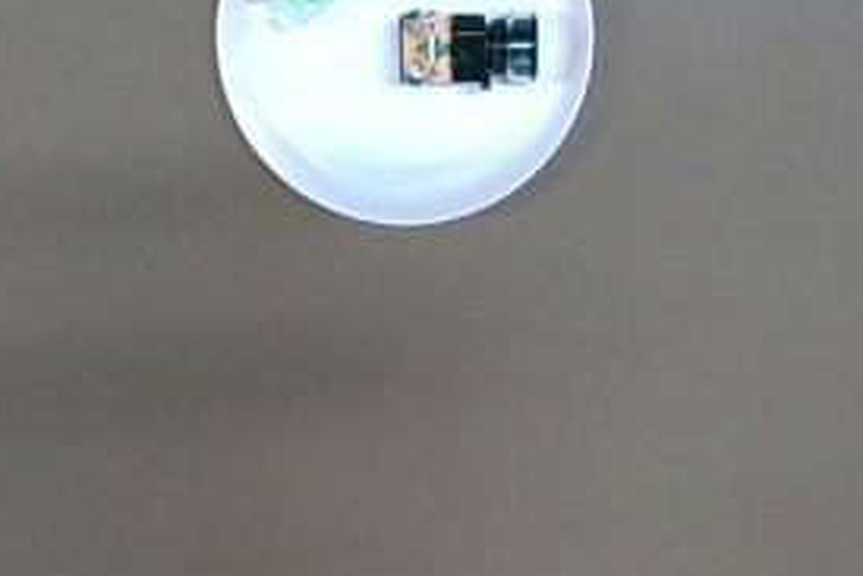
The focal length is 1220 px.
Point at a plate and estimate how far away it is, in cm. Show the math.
Location: (398, 155)
Edge pixels: (215, 36), (590, 36)
Size in the image = 590 - 215 = 375 px
True size: about 18.4 cm
Depth = focal length * true size / size in the image = 1220 * 18.4 / 375 = 59.9 cm
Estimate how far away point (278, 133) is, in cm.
61.5
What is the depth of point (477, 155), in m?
0.62
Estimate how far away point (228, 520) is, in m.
0.66
